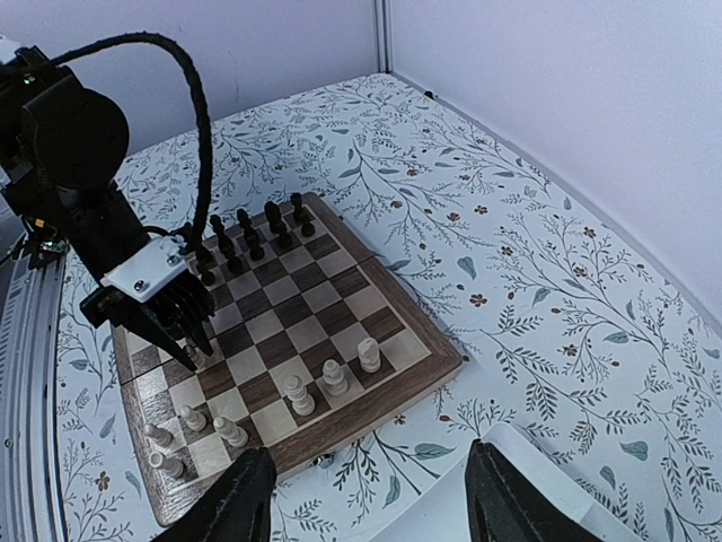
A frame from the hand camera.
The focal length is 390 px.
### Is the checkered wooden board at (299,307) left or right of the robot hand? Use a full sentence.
Relative to the gripper, the checkered wooden board is on the left.

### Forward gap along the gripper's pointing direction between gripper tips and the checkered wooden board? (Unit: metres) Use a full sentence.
The remaining forward travel before the fingers are even with the checkered wooden board is 0.25 metres.

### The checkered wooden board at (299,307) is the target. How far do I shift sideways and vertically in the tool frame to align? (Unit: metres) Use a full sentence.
The in-plane displacement from the gripper axis to the checkered wooden board at (299,307) amounts to 0.06 metres left and 0.10 metres down.

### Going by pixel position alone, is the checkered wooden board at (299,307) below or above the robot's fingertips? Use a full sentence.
The checkered wooden board at (299,307) appears above the robot's fingertips in the picture.

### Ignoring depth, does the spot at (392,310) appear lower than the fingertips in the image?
No.

